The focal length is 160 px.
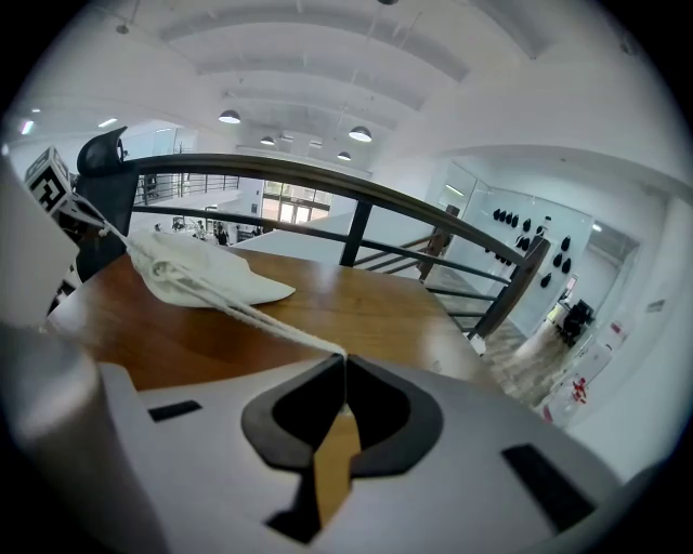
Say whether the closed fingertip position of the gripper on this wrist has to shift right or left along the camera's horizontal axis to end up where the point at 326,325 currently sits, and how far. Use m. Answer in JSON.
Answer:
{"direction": "left", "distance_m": 0.029}

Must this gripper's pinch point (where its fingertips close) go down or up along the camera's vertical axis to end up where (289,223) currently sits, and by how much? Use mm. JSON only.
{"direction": "up", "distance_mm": 249}

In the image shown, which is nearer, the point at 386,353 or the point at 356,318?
the point at 386,353

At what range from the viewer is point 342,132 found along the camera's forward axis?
4.530m

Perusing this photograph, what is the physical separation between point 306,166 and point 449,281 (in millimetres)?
3497

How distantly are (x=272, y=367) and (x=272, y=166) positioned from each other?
23.02 inches

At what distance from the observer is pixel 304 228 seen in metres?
0.622

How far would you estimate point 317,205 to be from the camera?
7.469 m

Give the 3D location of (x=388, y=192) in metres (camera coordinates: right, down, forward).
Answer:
(0.160, -0.303, 0.562)

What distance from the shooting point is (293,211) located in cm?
742.5

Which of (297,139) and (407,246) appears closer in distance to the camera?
(407,246)

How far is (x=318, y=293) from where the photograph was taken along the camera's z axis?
1.238ft

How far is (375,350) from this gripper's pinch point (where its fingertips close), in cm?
19.9

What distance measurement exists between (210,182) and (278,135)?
3174 millimetres

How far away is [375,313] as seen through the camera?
36.9 centimetres

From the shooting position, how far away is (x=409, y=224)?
90.01 inches

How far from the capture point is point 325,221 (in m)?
2.067

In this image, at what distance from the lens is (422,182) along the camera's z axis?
3.016 meters

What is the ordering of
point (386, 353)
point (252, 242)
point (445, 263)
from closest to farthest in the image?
point (386, 353) < point (445, 263) < point (252, 242)

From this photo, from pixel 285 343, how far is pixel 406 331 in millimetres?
253

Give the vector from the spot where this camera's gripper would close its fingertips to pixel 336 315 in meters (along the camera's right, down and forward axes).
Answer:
(-0.012, 0.035, 0.223)

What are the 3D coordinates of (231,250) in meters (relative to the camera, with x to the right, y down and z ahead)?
(-0.350, -0.069, 0.439)

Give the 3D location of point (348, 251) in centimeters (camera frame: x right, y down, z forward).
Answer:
(1.2, -9.0, 68.0)

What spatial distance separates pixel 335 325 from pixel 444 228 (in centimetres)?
68.6

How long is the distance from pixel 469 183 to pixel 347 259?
4.240 m

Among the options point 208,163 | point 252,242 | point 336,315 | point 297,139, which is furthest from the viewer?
point 297,139
